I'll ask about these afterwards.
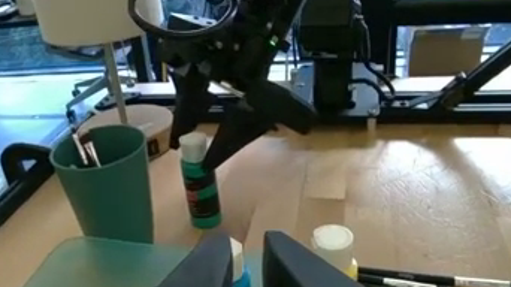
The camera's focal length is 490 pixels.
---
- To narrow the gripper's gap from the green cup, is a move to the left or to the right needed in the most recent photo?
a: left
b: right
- a
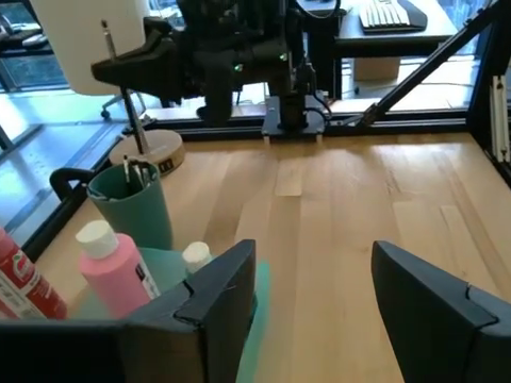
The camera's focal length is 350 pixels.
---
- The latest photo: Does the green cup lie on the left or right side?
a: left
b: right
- a
